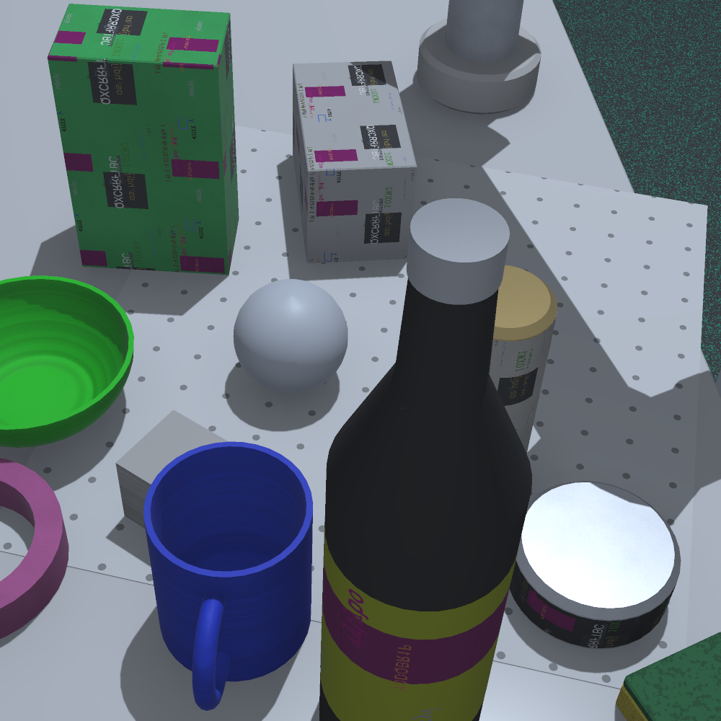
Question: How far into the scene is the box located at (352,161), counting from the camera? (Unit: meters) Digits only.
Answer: 0.755

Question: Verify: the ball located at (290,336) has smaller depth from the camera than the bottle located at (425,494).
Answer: no

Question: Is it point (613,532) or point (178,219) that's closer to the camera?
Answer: point (613,532)

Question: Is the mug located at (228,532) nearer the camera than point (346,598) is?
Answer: no

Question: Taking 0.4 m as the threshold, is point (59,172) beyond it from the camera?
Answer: yes

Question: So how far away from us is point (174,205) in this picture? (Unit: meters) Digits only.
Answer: 0.751

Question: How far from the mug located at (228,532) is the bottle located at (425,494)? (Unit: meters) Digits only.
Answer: 0.234

